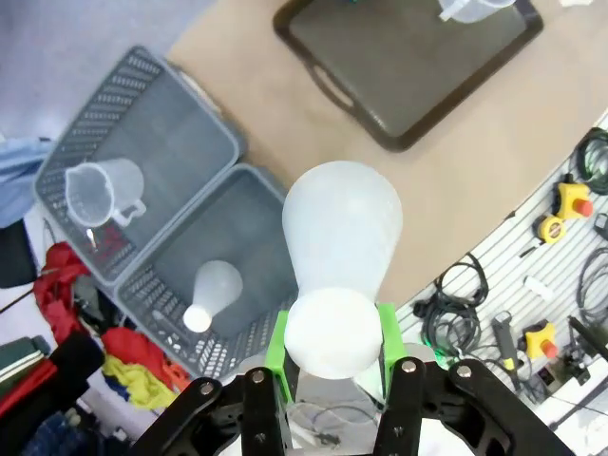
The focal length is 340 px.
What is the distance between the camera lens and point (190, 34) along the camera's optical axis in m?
0.473

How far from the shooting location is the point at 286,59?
1.591 ft

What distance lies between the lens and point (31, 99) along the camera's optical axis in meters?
1.369

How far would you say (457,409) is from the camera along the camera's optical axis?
0.094m

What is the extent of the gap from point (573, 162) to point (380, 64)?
0.542 meters

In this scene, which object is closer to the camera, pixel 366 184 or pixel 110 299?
pixel 366 184

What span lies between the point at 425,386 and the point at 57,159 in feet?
1.873

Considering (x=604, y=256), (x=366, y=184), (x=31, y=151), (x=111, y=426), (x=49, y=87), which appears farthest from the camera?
(x=111, y=426)

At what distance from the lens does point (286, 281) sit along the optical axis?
58.6cm

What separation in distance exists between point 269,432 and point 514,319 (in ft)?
2.879

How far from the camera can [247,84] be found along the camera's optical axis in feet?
1.635

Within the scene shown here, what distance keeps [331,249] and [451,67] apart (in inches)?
18.29

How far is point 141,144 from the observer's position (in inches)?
20.61

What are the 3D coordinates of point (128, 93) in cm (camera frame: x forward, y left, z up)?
(46.5, 28.1, 22.1)

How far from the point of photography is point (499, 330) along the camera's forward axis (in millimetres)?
717

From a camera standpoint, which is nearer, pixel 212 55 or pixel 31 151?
pixel 212 55

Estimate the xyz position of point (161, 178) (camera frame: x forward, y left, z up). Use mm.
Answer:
(538, 243, 93)

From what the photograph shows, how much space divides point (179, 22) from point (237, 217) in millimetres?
1256

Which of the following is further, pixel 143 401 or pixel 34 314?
pixel 34 314

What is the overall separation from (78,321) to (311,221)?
1.754 m

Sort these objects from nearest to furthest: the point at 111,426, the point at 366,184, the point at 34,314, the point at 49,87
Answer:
the point at 366,184
the point at 49,87
the point at 34,314
the point at 111,426

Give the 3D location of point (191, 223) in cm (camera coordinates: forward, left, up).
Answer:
(55.1, 19.1, 1.6)

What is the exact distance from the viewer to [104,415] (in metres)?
1.911
